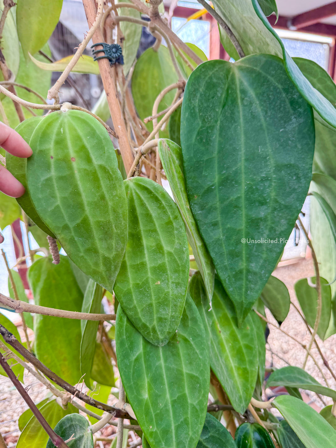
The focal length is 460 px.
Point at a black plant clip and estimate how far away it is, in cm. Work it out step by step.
Position in the image: (109, 53)
Edge pixels: (91, 47), (123, 58)
Size in pixels = sqrt((123 - 91)^2 + (58 - 47)^2) = 34 px
Real size ≈ 3.2 cm
Depth = focal length * real size / size in pixels = 460 * 3.2 / 34 = 43.3 cm
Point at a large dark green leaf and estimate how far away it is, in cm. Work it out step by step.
Position in the image: (246, 166)
Edge pixels: (241, 321), (244, 59)
Size in pixels = sqrt((244 - 241)^2 + (321 - 59)^2) = 262 px
Real size ≈ 20.8 cm
Depth = focal length * real size / size in pixels = 460 * 20.8 / 262 = 36.5 cm
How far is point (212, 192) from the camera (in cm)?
37.2
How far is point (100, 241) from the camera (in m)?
0.341
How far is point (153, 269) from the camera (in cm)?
36.4
